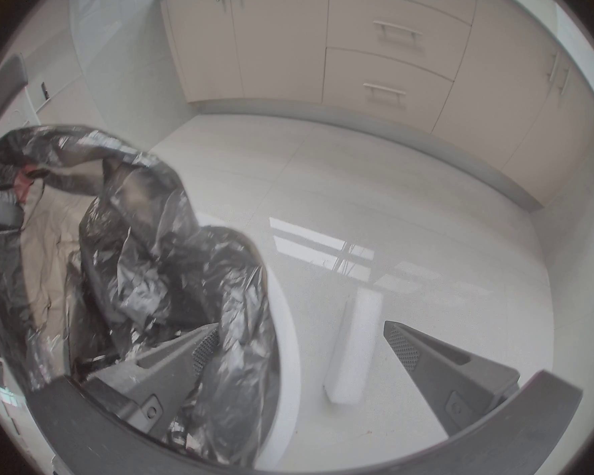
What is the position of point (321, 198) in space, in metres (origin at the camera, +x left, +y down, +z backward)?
(-0.068, -0.108, -0.470)

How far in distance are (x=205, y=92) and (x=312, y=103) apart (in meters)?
0.582

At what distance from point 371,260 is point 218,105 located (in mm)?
1064

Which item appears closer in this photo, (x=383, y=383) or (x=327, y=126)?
(x=383, y=383)

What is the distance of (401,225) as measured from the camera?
42.2cm

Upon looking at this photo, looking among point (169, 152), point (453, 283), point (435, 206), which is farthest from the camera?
point (169, 152)

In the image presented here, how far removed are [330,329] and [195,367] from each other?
289 mm

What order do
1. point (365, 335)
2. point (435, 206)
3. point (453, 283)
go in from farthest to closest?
1. point (435, 206)
2. point (453, 283)
3. point (365, 335)

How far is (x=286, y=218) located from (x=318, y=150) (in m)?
0.329

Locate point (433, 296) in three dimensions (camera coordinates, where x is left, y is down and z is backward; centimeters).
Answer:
(-31.3, 13.6, -32.2)

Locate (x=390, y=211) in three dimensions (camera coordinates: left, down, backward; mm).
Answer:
(-261, -72, -446)

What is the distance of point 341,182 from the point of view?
1.649ft

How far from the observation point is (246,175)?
527mm

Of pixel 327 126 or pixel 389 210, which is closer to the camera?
pixel 389 210

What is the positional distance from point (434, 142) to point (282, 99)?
68.0 cm

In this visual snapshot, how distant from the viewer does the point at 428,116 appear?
456 millimetres

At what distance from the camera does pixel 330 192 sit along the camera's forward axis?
1.583 ft

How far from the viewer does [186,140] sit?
0.690 m

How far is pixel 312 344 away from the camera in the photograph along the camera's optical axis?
28.9 centimetres

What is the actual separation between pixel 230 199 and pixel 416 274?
526mm

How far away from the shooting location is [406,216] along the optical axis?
1.438 feet

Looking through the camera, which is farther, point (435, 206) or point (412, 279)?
point (435, 206)

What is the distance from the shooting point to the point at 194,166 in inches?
22.41
